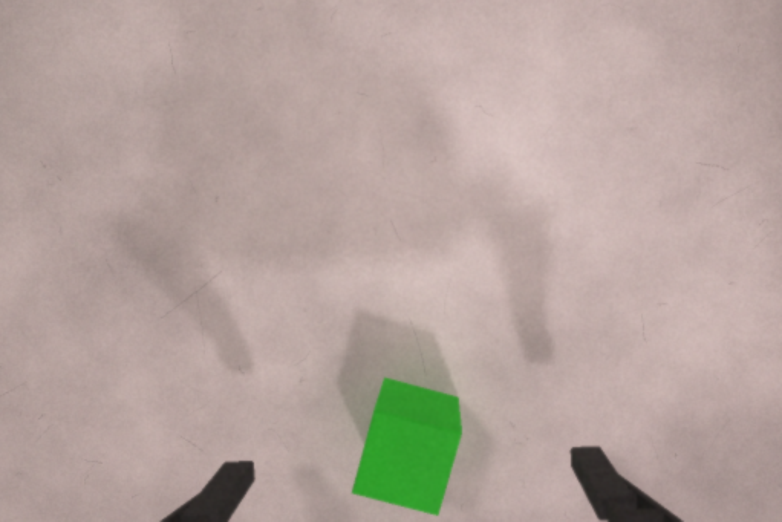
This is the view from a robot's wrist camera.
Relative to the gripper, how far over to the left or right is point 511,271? Just about 3.5 centimetres to the right.
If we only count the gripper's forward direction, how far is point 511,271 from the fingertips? Around 2.8 centimetres forward.
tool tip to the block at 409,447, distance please 0.6 centimetres in a straight line.
